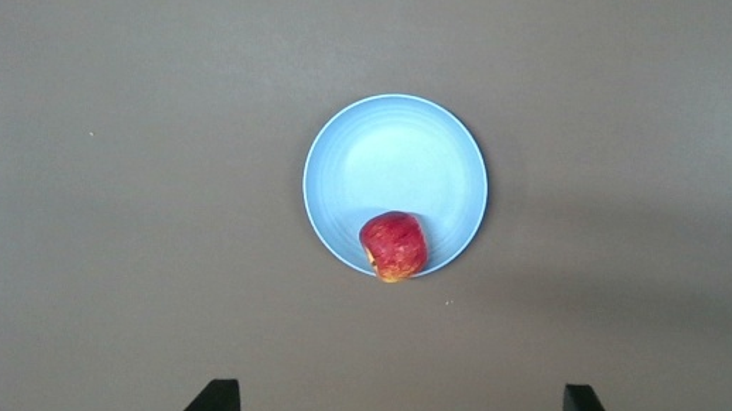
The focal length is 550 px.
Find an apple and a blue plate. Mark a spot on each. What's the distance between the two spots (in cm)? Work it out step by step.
Apple: pixel (393, 239), depth ≈ 55.2 cm
Blue plate: pixel (393, 153), depth ≈ 60.5 cm
Offset across the image ≈ 9.2 cm
Depth offset = 60.5 - 55.2 = 5.3 cm
Straight-line distance = √(offset across the image² + depth offset²) = √(9.2² + 5.3²) = 10.6 cm
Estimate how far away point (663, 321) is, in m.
0.618
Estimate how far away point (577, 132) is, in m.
0.596
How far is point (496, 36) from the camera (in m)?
0.587
